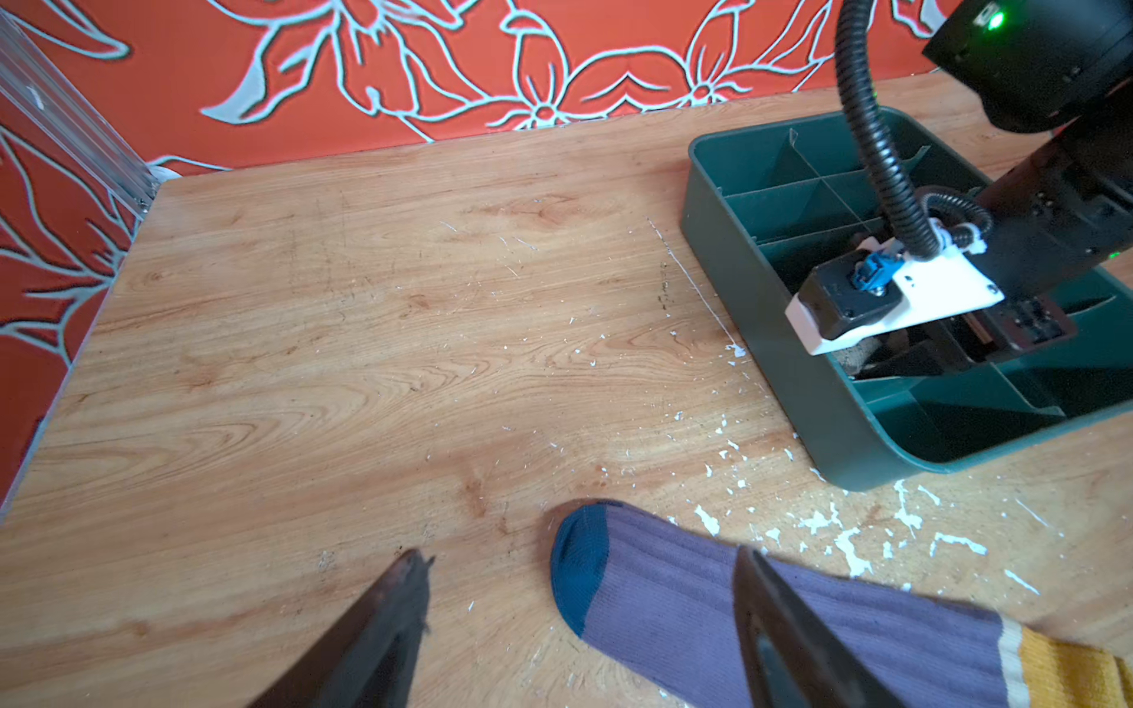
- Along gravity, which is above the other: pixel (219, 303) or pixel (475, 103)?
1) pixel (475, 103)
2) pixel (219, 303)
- 1
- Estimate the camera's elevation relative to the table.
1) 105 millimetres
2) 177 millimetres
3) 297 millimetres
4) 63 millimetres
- 3
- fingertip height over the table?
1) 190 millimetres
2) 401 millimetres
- 1
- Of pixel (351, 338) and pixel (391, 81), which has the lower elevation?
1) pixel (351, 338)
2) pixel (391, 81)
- 1
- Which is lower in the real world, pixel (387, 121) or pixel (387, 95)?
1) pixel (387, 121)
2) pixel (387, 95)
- 1
